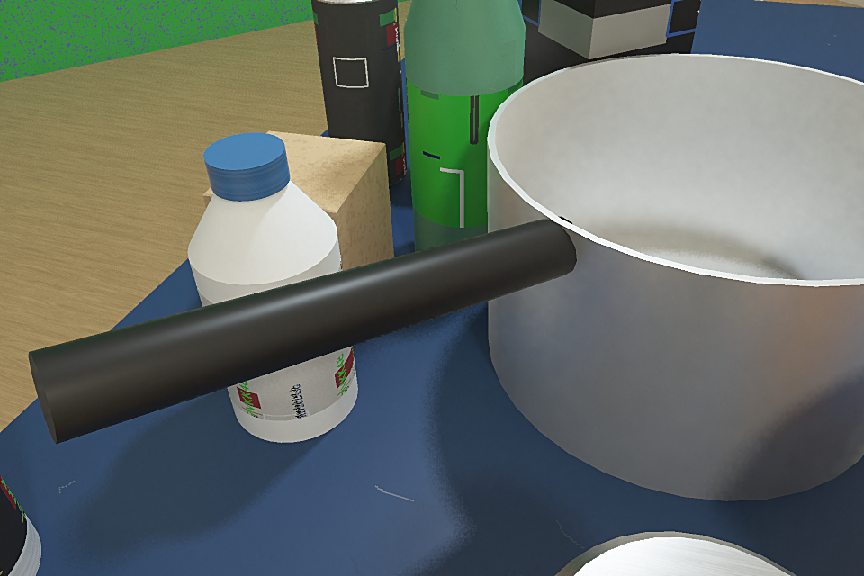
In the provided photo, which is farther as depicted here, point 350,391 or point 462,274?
point 350,391

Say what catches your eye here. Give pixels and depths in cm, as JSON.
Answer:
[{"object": "pot", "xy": [611, 313], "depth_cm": 25.0}]

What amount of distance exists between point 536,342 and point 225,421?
152 millimetres

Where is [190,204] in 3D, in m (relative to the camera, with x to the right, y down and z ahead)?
(-0.636, -0.219, 1.841)

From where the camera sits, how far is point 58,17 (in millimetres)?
2546

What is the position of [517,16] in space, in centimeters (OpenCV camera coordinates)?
(4.0, -12.8, 33.0)

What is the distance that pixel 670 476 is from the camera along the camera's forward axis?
11.25 inches

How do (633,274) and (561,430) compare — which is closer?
(633,274)

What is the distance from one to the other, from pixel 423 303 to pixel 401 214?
0.872 ft

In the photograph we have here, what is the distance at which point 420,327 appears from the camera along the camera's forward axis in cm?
37.9

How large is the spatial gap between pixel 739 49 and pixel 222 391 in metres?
0.605

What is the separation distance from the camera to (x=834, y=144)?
35.4 cm

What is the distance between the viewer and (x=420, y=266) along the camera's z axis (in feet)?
0.692

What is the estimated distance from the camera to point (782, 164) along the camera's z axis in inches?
14.93

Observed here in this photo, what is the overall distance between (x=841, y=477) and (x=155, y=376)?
0.279 m

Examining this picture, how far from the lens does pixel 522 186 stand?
37.2 cm

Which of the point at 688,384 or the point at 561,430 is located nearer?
the point at 688,384

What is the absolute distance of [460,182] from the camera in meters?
0.365
